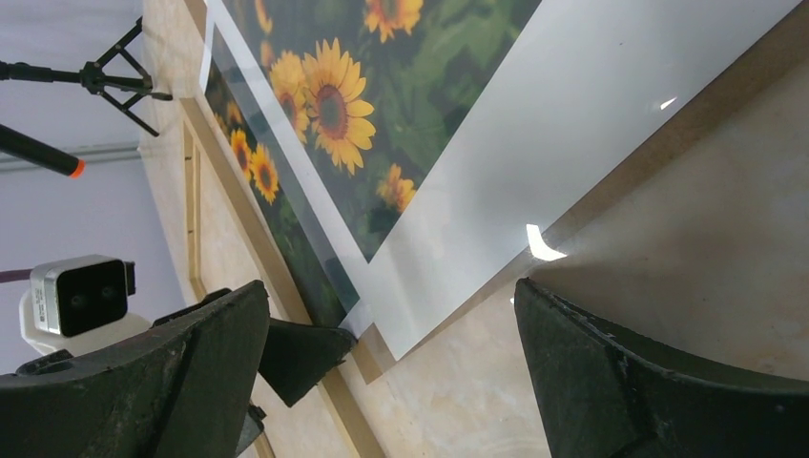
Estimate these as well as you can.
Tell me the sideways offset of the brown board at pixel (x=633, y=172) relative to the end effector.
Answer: right 6.6 centimeters
